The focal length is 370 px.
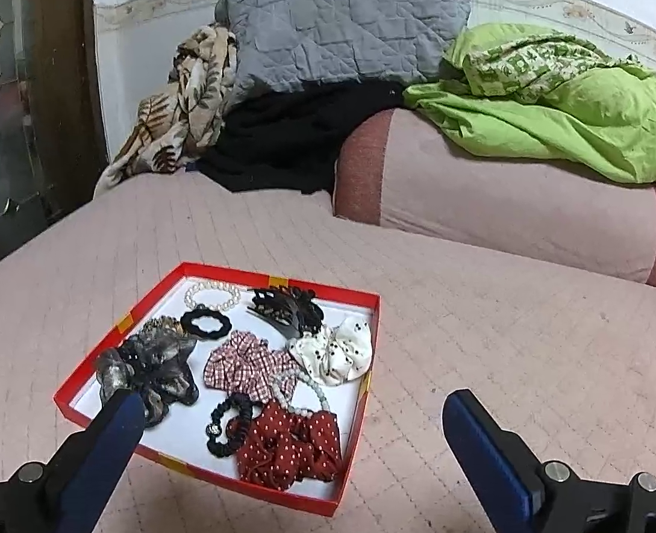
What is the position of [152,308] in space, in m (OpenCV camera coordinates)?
(-0.212, 0.049, 0.412)

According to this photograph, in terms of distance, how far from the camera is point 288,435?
0.843ft

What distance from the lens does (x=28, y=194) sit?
83.1 cm

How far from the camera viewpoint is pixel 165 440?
0.27 meters

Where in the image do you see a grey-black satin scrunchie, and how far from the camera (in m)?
(159, 371), 0.280 m

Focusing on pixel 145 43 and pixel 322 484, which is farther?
pixel 145 43

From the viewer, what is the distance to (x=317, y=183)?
787 millimetres

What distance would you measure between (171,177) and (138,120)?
0.580 ft

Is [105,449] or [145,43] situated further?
[145,43]

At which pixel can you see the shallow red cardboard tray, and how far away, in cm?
(228, 476), 24.7 cm

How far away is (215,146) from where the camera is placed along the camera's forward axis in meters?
0.84

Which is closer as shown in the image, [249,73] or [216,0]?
[249,73]

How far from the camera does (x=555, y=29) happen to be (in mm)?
621

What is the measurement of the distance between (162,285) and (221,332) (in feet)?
0.37

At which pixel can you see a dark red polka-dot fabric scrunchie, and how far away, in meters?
(291, 445), 0.246 meters

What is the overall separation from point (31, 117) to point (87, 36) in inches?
13.06

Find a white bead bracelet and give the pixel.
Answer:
(212,296)

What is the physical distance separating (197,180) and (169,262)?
340 millimetres

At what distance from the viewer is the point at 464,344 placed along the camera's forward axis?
16.32 inches

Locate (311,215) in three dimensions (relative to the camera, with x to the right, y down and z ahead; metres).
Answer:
(-0.030, -0.097, 0.702)

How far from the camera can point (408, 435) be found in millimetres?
305
